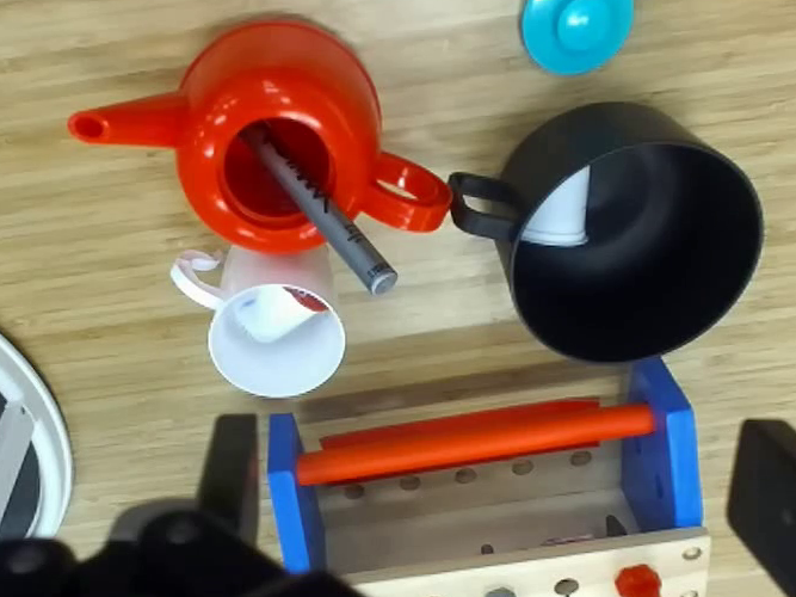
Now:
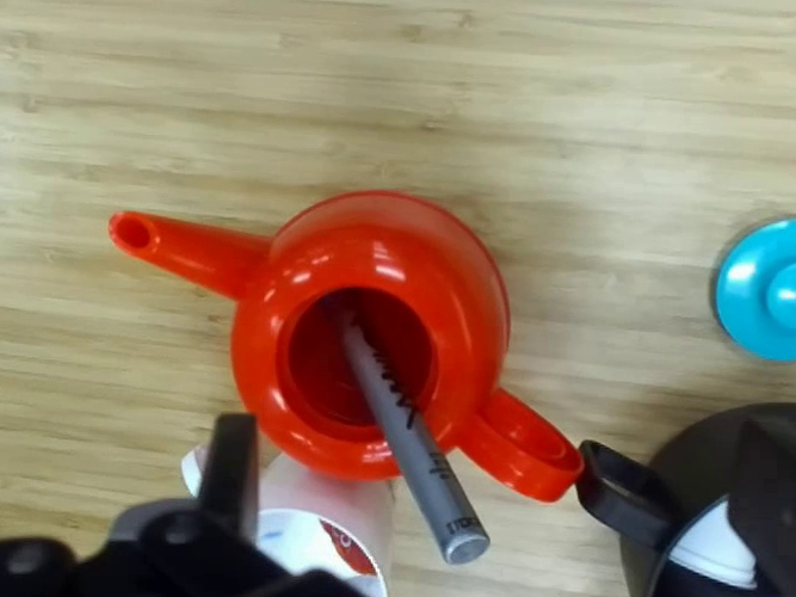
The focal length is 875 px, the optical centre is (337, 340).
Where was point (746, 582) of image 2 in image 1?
[578, 240]
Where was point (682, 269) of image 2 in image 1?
[495, 21]
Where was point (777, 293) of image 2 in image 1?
[565, 25]
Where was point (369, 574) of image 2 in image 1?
[323, 311]
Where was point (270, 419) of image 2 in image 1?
[222, 224]
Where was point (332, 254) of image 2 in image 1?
[237, 98]
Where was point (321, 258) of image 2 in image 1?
[230, 102]
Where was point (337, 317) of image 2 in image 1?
[251, 138]
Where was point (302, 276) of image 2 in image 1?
[220, 119]
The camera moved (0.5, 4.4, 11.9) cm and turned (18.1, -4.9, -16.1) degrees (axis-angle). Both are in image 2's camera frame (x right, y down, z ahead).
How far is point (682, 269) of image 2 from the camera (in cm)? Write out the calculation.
Match in image 1: (495, 21)
Lens distortion: small
With the camera's turn undone = (495, 21) rotated by (-18.1, 4.9, 16.1) degrees = (605, 367)
Disparity in y = 367 - 269 = 98 px
Pixels from centre = 367 - 340 = 27 px
Depth = (focal length * move down - pixels from centre * move ahead) / disparity = (875 * 4.4 - 27 * 11.9) / 98 = (3850 - 321.3) / 98 = 3528.7 / 98 = 36.0 cm
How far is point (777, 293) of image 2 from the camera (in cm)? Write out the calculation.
Match in image 1: (565, 25)
Lens distortion: small
With the camera's turn undone = (565, 25) rotated by (-18.1, 4.9, 16.1) degrees = (673, 389)
Disparity in x = 673 - 777 = -104 px
Pixels from centre = 673 - 337 = 336 px
Depth = (focal length * move right - pixels from centre * move ahead) / disparity = (875 * 0.5 - 336 * 11.9) / (-104) = (437.5 - 3998.4) / (-104) = -3560.9 / (-104) = 34.2 cm
